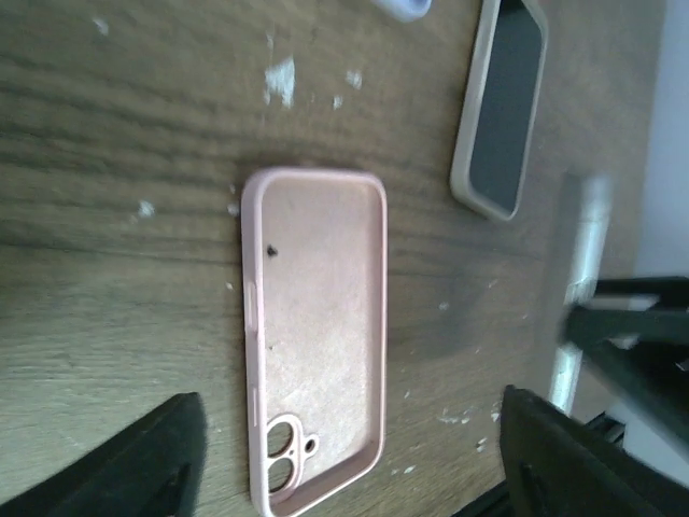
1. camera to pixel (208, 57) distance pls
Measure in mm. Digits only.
153
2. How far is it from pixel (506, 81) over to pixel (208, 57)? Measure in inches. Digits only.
8.1
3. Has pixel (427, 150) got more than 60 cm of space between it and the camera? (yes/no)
no
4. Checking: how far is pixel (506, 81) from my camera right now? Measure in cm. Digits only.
27.9
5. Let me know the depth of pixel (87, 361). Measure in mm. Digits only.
135
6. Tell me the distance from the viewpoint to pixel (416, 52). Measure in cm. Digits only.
23.2
